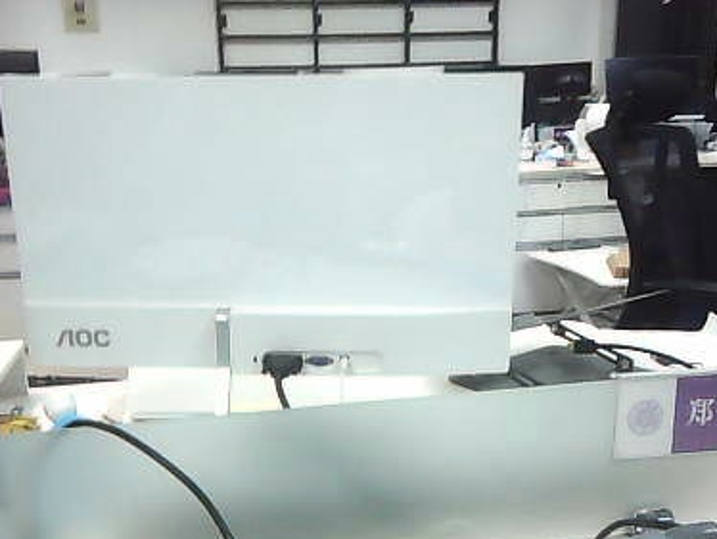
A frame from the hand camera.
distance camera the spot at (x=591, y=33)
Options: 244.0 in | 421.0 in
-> 244.0 in
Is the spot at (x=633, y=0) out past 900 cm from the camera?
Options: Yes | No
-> No
